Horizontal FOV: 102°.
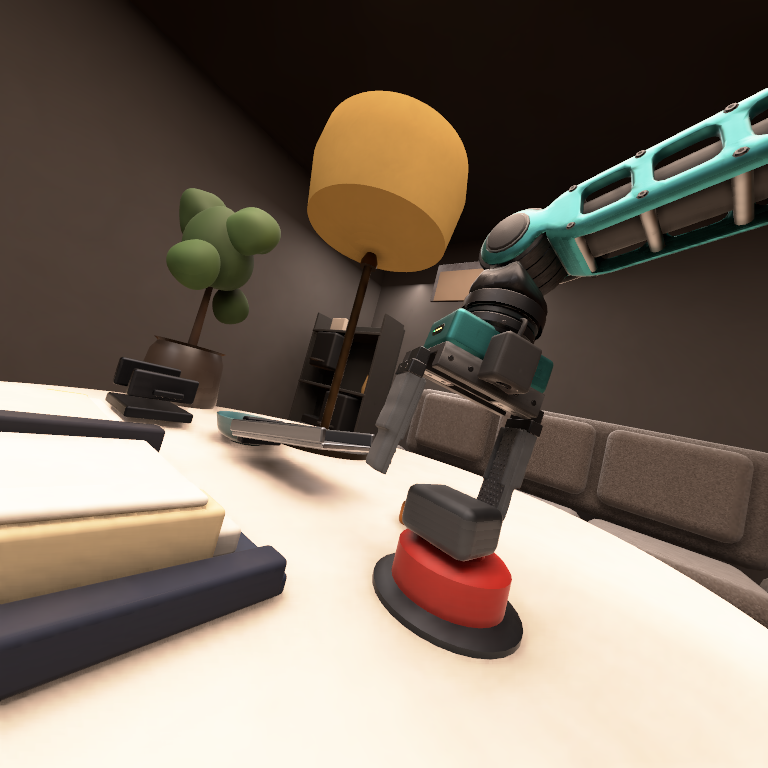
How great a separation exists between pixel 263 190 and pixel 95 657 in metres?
3.440

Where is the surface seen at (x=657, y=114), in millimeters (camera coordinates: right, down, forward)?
(1651, -1627, 1857)

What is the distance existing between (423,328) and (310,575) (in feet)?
11.879

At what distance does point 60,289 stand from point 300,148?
2220mm

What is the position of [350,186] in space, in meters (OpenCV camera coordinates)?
(-0.069, -0.405, 0.630)

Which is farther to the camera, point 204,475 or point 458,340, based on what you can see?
point 204,475

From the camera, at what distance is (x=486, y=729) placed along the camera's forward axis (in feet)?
0.444

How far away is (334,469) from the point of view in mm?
536

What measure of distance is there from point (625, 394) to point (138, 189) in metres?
3.917

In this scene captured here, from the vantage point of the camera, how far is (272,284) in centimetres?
302.8

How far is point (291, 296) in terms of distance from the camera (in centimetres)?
321.0

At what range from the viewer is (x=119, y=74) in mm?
1997

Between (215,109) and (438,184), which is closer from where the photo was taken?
(438,184)

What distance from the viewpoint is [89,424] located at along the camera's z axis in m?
0.285

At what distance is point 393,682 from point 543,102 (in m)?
2.826

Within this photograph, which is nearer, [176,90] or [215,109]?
[176,90]

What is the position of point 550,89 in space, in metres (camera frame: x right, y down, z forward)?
(1.013, -1.791, 1.871)

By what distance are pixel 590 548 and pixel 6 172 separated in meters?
3.071

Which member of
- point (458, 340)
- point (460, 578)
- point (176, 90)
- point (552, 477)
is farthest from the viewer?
point (176, 90)

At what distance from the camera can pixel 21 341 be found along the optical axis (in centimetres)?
185.0

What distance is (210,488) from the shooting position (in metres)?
0.318

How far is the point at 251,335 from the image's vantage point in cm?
294.2

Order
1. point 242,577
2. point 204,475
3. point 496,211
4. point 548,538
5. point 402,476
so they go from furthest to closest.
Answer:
point 496,211
point 402,476
point 548,538
point 204,475
point 242,577
